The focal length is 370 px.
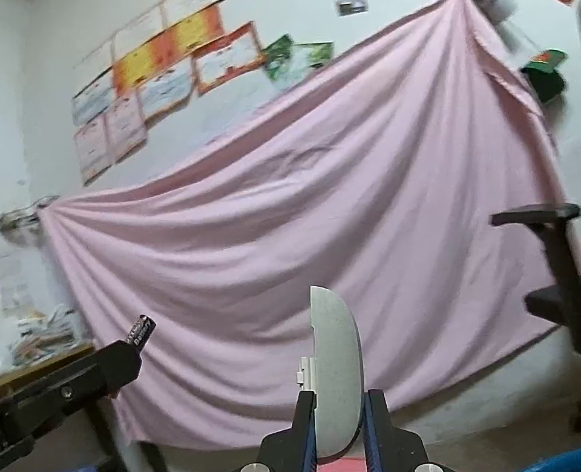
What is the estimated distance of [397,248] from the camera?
1.046 meters

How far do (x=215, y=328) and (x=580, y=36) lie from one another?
1.635m

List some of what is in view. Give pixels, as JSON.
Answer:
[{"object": "battery", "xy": [140, 330]}]

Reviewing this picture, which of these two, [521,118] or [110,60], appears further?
[110,60]

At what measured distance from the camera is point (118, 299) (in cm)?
127.9

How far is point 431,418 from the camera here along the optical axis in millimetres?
1030

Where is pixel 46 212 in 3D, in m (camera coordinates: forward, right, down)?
(1.390, -1.074, -0.153)

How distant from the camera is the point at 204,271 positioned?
1170 millimetres

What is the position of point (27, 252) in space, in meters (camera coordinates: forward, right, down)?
(1.459, -1.262, 0.011)

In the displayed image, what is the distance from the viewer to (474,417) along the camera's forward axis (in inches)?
38.87

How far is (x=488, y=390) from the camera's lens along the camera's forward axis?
3.207ft

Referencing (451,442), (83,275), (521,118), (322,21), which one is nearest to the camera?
(521,118)

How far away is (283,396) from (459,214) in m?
0.773

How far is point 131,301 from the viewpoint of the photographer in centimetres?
126.5

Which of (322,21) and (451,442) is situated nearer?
(451,442)

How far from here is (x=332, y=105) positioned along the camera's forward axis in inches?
43.04

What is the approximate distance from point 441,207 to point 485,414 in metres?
0.683

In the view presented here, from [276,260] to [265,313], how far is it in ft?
0.559
